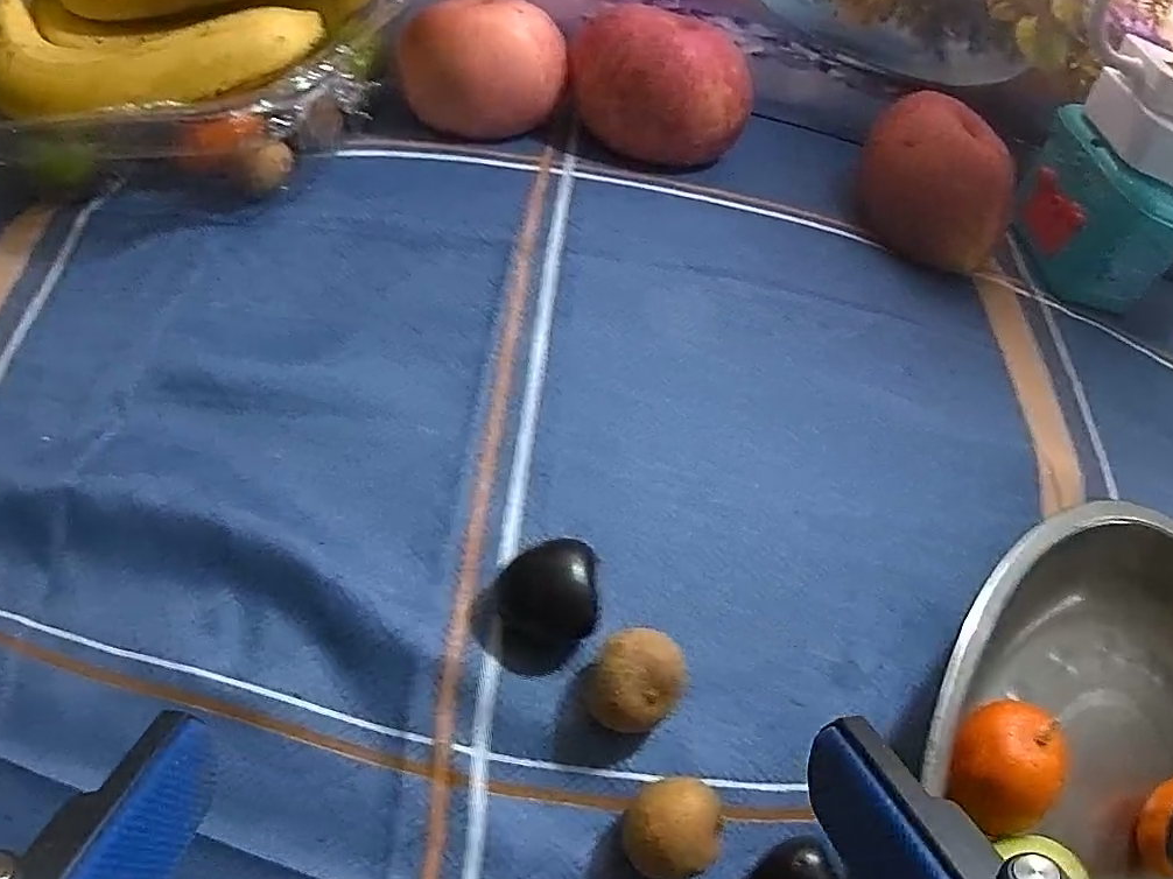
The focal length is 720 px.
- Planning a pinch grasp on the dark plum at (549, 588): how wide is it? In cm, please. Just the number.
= 2.6
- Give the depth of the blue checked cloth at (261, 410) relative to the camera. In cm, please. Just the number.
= 21.4
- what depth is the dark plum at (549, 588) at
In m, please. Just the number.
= 0.177
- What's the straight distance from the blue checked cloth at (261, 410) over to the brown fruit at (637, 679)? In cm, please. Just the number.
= 13.8
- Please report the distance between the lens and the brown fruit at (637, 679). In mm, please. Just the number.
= 166
